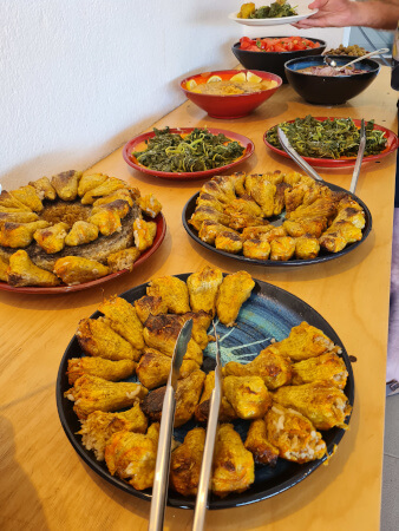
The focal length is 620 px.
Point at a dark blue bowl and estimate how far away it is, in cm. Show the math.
Pixel: (329, 84)
Endpoints: (288, 80), (374, 78)
Span in the image = √((374 - 288)² + (80 - 78)²) = 86 px
Actual span ≈ 22.0 cm
Distance = focal length · actual span / span in the image = 620 · 22.0 / 86 = 158.6 cm
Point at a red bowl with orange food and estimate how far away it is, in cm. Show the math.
Pixel: (230, 91)
Endpoints: (185, 93), (281, 84)
Span in the image = √((281 - 185)² + (93 - 84)²) = 96 px
Actual span ≈ 24.5 cm
Distance = focal length · actual span / span in the image = 620 · 24.5 / 96 = 158.2 cm
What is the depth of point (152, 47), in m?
1.549
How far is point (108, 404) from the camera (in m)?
0.864
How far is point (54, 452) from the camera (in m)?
0.869
